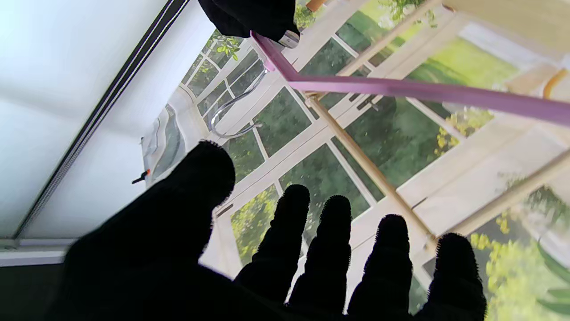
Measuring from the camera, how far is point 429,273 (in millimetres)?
437

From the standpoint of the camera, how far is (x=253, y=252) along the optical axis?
0.647 metres

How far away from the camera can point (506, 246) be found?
1.305ft

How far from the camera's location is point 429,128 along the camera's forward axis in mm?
524

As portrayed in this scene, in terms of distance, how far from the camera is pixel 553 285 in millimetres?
358

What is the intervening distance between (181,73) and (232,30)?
1100 mm

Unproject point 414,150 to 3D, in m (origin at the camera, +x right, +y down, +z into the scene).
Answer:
(0.265, -0.025, 0.522)

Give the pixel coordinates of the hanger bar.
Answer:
(401,88)

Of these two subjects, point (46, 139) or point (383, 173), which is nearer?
point (383, 173)

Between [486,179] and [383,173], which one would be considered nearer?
[486,179]

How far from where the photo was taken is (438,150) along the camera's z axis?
1.630 feet

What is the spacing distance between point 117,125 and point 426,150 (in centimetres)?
135.9

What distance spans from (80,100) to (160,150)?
0.428 meters

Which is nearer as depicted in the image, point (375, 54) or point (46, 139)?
point (375, 54)

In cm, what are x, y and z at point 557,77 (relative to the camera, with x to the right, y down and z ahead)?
(49.2, -15.4, 43.6)

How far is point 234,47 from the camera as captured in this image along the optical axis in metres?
1.064

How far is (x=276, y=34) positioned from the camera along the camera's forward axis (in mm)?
186

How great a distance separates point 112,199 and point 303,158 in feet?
4.581
